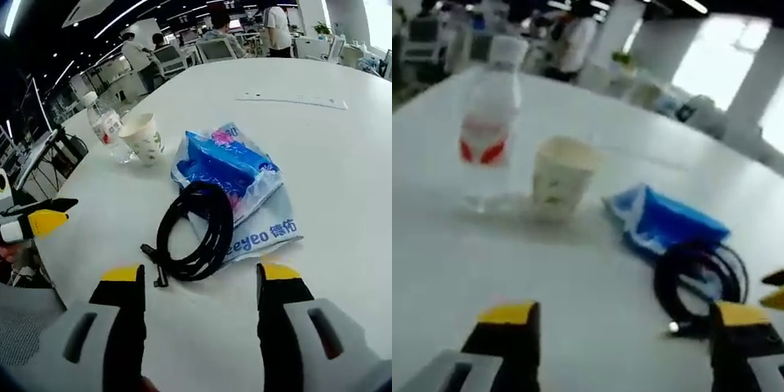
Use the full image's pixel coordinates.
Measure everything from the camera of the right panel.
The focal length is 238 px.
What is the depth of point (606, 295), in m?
0.210
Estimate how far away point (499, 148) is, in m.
0.179
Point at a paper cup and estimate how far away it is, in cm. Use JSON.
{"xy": [562, 176], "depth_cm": 21.3}
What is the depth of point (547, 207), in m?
0.238
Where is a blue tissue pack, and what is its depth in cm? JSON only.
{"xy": [664, 218], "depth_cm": 28.6}
